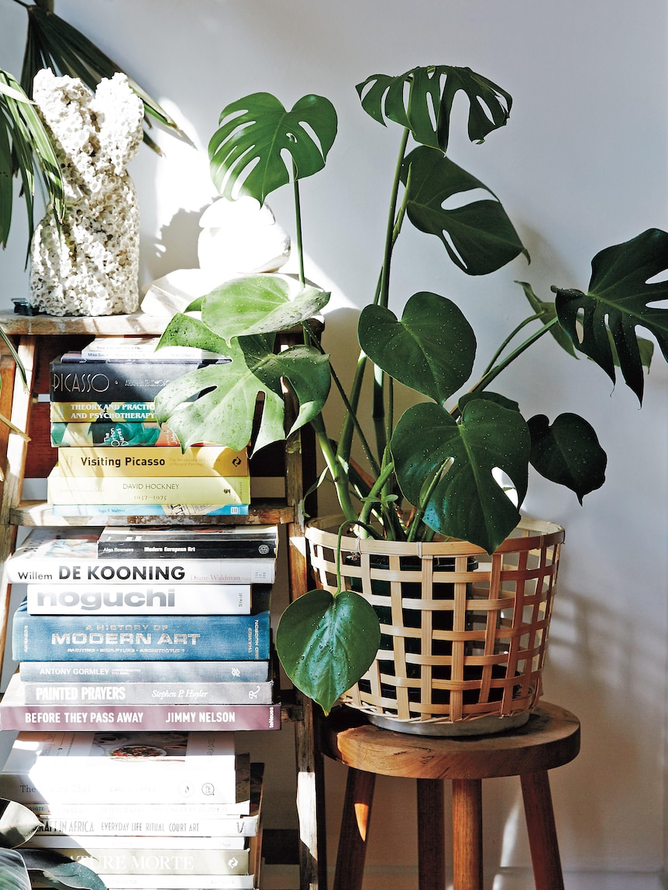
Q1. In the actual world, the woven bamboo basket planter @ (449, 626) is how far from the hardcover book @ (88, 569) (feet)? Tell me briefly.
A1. 1.4 feet or so.

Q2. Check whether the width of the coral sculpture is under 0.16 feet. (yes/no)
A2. no

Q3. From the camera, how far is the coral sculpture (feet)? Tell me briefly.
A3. 4.8 feet from the camera.

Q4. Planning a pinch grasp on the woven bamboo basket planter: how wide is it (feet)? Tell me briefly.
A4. Approximately 0.9 feet.

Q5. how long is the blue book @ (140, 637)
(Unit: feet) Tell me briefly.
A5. Around 1.0 feet long.

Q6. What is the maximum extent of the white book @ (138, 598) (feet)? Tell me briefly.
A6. Approximately 0.8 feet.

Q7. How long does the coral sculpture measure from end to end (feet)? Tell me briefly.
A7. I'd say 0.9 feet.

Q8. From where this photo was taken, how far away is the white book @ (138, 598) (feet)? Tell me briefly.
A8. Somewhere near 4.6 feet.

